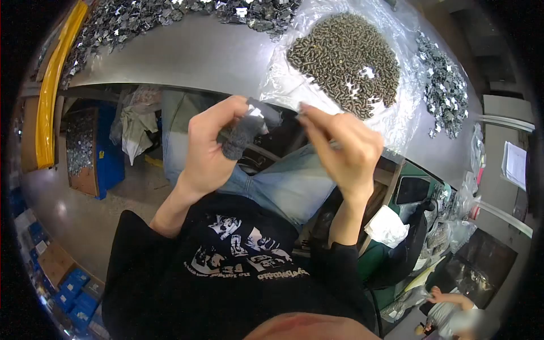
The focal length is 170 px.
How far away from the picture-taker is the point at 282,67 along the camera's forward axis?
0.248 meters

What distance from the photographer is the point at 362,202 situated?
0.239 metres

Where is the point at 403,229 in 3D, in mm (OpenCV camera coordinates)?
(338, 146, 345)

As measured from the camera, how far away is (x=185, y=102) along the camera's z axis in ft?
1.272

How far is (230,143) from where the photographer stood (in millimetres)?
165

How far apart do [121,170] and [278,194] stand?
1.114 m

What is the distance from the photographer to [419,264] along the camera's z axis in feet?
1.346

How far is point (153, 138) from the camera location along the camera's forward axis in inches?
25.04

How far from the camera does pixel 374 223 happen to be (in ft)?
1.188

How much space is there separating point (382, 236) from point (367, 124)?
0.287m

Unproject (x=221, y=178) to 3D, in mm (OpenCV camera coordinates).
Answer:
(-59, 4, 192)

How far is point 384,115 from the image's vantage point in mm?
291

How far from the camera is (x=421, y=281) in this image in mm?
484

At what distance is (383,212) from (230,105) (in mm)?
396

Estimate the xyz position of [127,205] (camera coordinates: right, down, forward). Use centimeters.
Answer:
(-115.6, 24.4, 98.9)
